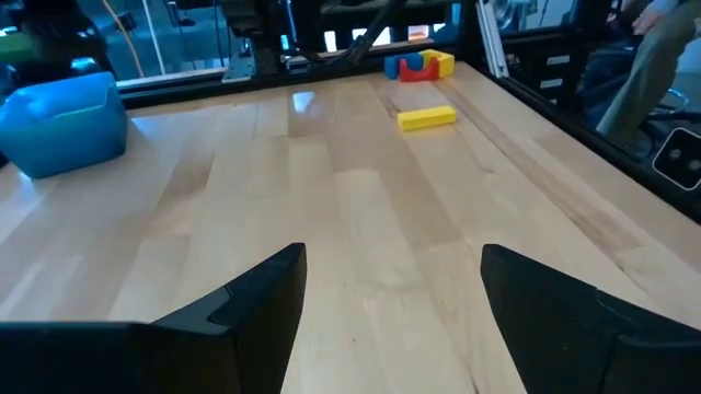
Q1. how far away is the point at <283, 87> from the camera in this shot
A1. 61.4 centimetres

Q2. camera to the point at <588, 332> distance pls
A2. 6.3 centimetres

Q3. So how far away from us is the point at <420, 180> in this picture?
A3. 36.7 centimetres

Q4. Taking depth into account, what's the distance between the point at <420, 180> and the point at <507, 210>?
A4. 9.0 centimetres

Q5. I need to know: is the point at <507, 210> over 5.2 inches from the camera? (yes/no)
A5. yes

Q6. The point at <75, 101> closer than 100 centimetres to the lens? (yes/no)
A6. yes

